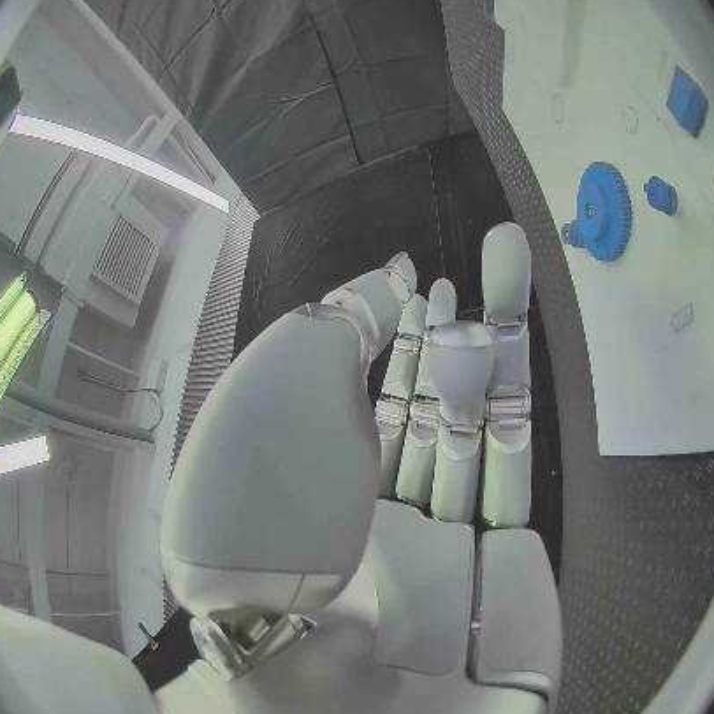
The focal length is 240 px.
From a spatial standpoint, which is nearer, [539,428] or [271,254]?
[539,428]

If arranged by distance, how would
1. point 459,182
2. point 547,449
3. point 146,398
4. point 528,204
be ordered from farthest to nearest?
1. point 146,398
2. point 459,182
3. point 547,449
4. point 528,204

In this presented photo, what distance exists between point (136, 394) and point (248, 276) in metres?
1.38

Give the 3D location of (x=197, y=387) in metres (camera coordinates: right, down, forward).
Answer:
(-0.937, 0.144, 1.218)

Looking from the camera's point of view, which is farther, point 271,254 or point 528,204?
point 271,254

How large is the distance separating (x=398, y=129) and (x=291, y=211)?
712 millimetres

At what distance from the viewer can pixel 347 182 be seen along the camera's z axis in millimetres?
1163

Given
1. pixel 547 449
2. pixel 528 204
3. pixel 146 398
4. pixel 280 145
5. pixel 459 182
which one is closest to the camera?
pixel 528 204

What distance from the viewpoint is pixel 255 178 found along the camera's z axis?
1.26 m

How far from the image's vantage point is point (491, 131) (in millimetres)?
291

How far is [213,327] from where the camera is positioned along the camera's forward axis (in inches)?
51.28

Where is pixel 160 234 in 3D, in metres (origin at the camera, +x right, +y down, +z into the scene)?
(-1.854, -0.942, 1.697)

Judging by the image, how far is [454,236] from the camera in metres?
0.81

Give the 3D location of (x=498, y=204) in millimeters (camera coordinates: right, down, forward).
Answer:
(548, -469, 763)

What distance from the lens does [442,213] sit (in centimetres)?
86.0

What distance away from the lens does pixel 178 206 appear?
1.92 metres

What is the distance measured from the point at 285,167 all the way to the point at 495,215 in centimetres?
113.3

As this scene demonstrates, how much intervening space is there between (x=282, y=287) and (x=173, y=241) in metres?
1.78

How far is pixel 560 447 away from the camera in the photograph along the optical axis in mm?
513

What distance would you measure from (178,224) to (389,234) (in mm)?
2353

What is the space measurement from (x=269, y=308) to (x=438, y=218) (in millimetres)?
835

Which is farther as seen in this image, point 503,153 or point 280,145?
point 280,145

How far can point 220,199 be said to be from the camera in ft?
5.62
